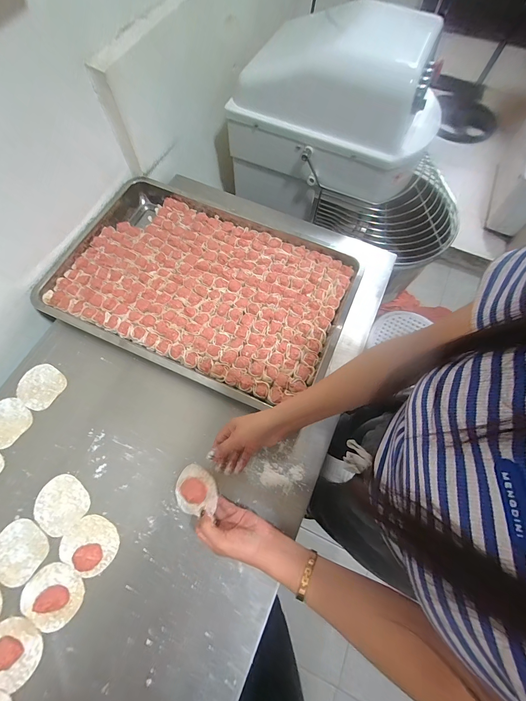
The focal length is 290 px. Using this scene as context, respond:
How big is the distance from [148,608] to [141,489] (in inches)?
6.51

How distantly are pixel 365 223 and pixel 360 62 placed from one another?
34.0 centimetres

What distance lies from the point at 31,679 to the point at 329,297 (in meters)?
0.755

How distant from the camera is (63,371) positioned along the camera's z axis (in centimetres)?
55.8

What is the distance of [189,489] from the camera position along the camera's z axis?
0.418 meters

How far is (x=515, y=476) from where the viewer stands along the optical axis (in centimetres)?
17.0

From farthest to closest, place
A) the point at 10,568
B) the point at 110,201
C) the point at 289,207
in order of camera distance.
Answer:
1. the point at 289,207
2. the point at 110,201
3. the point at 10,568

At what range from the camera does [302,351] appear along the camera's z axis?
54.5 centimetres

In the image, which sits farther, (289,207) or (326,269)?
(289,207)

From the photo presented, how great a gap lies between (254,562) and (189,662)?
0.196 metres

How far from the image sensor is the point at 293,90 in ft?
2.761

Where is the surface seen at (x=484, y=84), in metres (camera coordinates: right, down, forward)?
(1.345, -1.613, 1.734)

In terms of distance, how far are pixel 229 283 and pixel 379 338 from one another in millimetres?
581

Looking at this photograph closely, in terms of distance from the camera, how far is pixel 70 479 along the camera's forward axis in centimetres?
48.8

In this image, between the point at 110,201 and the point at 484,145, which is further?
the point at 484,145

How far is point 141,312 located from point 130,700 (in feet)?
1.936

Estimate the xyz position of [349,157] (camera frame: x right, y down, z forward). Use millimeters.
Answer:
(212, -472, 700)

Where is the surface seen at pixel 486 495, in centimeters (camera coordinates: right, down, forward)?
(14.3, 9.2, 18.2)

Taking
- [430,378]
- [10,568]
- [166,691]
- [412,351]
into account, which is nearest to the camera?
[430,378]

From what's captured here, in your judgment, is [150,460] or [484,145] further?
[484,145]

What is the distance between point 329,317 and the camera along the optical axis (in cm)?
57.3

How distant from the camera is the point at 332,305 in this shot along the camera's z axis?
1.911 ft

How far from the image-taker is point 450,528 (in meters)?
0.194
